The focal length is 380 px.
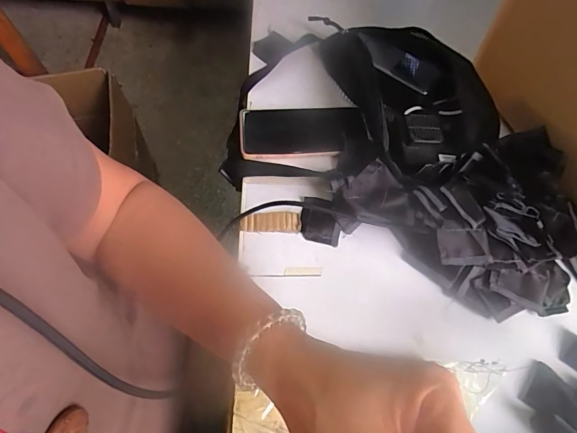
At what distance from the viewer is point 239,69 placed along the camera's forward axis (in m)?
1.686

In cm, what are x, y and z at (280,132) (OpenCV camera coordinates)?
(-1.0, -11.0, 48.9)

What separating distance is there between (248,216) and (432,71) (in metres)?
0.320

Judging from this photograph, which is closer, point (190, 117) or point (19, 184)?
point (19, 184)

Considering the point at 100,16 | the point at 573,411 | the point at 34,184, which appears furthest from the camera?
the point at 100,16

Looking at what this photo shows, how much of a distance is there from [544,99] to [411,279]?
30.7 cm

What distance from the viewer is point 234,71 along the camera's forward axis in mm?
1687

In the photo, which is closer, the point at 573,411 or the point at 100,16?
the point at 573,411

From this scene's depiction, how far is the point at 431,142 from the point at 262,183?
0.203 m

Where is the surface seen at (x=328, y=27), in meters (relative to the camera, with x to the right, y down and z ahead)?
(0.060, -0.286, 0.561)

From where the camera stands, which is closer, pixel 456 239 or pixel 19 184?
pixel 19 184

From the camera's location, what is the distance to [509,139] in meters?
0.471

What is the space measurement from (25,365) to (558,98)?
0.600 meters

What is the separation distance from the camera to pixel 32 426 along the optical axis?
0.661 feet

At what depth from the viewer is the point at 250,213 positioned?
1.416 ft

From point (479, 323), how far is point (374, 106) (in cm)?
28.5

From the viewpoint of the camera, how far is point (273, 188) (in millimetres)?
466

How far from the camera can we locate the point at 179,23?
67.52 inches

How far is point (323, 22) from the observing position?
0.564 metres

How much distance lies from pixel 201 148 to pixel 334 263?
1121mm

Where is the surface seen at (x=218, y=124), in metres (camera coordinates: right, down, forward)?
(-0.272, -0.364, 1.454)

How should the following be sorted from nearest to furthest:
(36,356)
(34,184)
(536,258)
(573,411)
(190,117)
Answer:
(36,356)
(34,184)
(573,411)
(536,258)
(190,117)

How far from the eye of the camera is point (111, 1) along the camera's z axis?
1.616 meters
